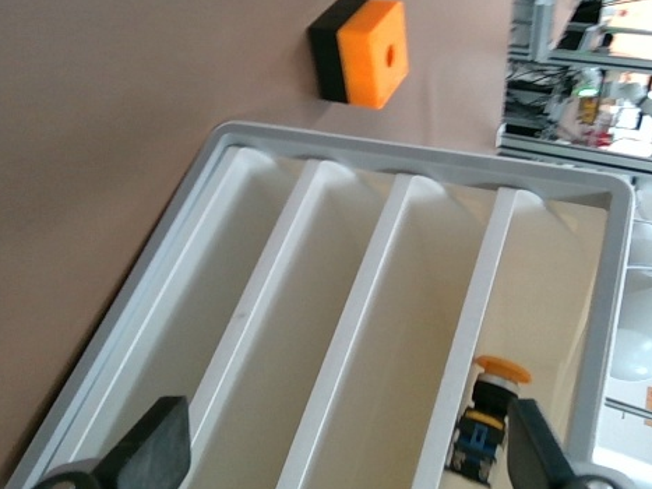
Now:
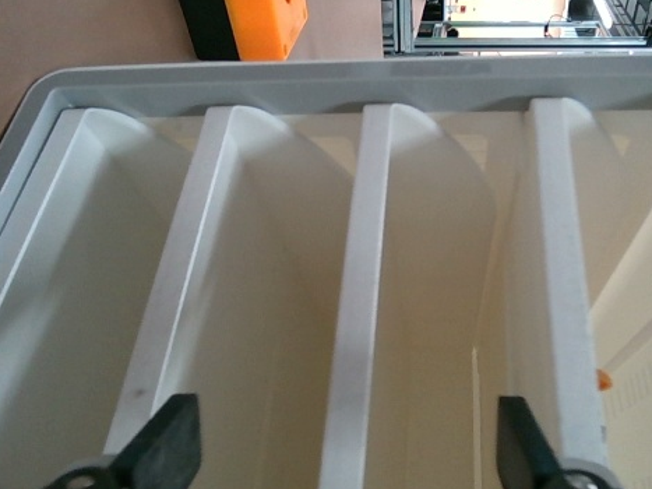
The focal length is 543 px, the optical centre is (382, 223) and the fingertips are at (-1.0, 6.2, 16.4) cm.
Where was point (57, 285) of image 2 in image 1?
[212, 250]
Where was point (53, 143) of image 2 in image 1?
[221, 166]
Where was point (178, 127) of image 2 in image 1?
[292, 164]
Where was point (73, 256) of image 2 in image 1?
[222, 233]
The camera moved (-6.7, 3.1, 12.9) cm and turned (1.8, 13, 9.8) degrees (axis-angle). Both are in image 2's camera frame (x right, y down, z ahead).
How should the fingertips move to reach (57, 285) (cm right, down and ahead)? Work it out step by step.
Same point in image 1: (212, 250)
Lens distortion: small, but there's too little parallax to triangulate reliably
Estimated depth ≈ 21.9 cm
Right of the camera = (x - centre x) * depth / focal length = (57 - 382) * 21.9 / 543 = -13.1 cm
Down from the camera = (y - centre y) * depth / focal length = (285 - 223) * 21.9 / 543 = 2.5 cm
Offset = (right, down, depth) - fingertips = (-13.1, 2.5, 21.9) - (-1.0, 6.2, 16.4) = (-12.1, -3.7, 5.5) cm
Between the fingers? no
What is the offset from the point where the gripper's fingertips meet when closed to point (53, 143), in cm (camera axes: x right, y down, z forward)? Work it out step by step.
Same point in image 1: (221, 166)
Lens distortion: small
Corrected for the turn = (221, 166) rotated by (-1.8, -13, -9.8) degrees = (69, 221)
Shift in y = 221 - 143 = 78 px
Pixels from centre = 221 - 223 = -2 px
Depth = (focal length * move down - pixels from centre * move ahead) / shift = (543 * 3.1 - (-2) * 12.9) / 78 = (1683.3 - (-25.8)) / 78 = 1709.1 / 78 = 21.9 cm
Right of the camera ≈ -13.4 cm
Down from the camera ≈ -3.3 cm
Offset = (right, down, depth) - fingertips = (-13.4, -3.3, 21.9) - (-1.0, 6.2, 16.4) = (-12.4, -9.5, 5.5) cm
Between the fingers? no
